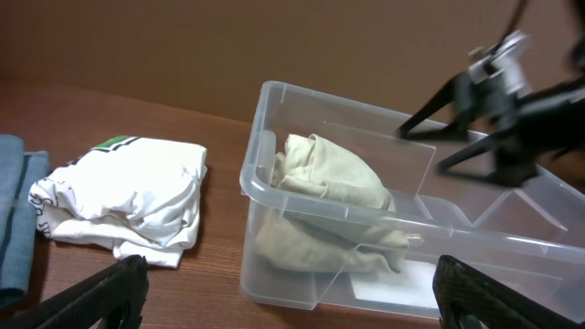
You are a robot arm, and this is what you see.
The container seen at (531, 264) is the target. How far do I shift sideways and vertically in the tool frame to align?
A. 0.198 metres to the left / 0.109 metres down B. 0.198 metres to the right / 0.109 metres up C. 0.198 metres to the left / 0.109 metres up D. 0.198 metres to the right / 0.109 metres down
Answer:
D
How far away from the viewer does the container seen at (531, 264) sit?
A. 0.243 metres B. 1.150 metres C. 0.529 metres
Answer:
A
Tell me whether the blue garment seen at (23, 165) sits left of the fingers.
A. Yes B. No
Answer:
A
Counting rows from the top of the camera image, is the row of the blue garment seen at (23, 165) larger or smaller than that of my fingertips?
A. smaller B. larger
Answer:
A
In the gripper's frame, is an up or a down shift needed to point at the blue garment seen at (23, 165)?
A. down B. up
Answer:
A
